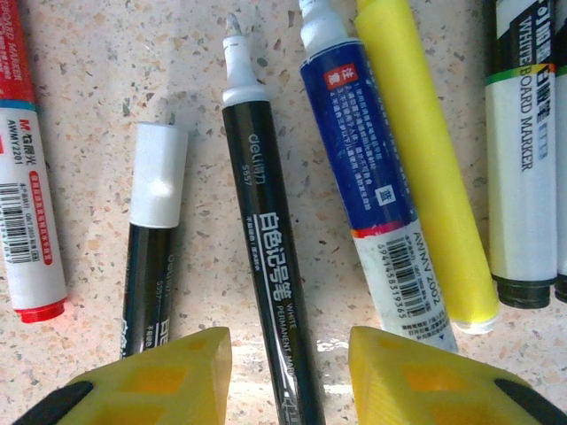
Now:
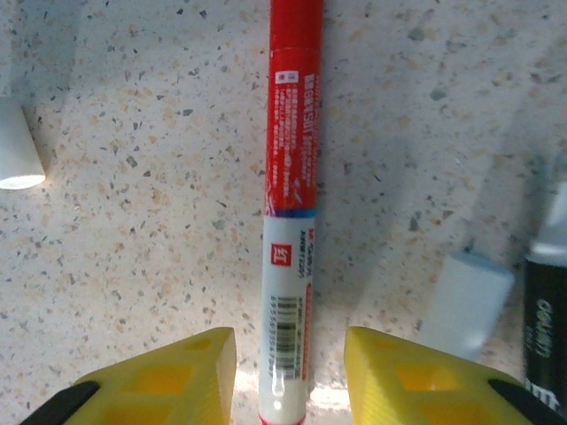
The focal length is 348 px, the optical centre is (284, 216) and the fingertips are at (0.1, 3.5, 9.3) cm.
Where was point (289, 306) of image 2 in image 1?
[12, 192]
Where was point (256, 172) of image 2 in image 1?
out of view
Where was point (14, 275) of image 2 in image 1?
out of view
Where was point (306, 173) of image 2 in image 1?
[2, 66]
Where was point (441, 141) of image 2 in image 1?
[132, 32]
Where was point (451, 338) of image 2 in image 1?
[141, 191]
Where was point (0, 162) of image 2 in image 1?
out of view
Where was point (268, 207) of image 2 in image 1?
out of view
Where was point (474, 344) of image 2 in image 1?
[158, 191]
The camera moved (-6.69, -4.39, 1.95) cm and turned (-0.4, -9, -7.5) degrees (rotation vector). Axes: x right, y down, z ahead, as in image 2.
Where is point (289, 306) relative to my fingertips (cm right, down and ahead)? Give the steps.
Same point in image 1: (12, 192)
Lens distortion: small
Corrected for the turn = (12, 192) rotated by (0.4, 9, 7.5) degrees = (96, 164)
Parallax in x = 96 - 289 = -193 px
Pixels from centre = 96 - 284 = -188 px
Depth = (focal length * move right - pixels from centre * move ahead) / parallax = (348 * (-6.69) - (-188) * 1.95) / (-193) = (-2328.12 - (-366.6)) / (-193) = -1961.52 / (-193) = 10.2 cm
Right of the camera = (x - centre x) * depth / focal length = (289 - 284) * 10.2 / 348 = 0.1 cm
Down from the camera = (y - centre y) * depth / focal length = (306 - 216) * 10.2 / 348 = 2.6 cm
Offset = (right, down, depth) - fingertips = (0.1, 2.6, 10.2) - (0.1, 3.5, 9.3) = (0.0, -0.9, 0.9) cm
Between the fingers? maybe
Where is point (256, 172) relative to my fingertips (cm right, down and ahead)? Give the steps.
Same point in image 1: out of view, so can't triangulate
Depth by eye ≈ 11.2 cm
Right of the camera = (x - centre x) * depth / focal length = (256 - 284) * 11.2 / 348 = -0.9 cm
Down from the camera = (y - centre y) * depth / focal length = (172 - 216) * 11.2 / 348 = -1.4 cm
Offset = (right, down, depth) - fingertips = (-0.9, -1.4, 11.2) - (0.1, 3.5, 9.3) = (-1.0, -4.9, 1.9) cm
Between the fingers? no
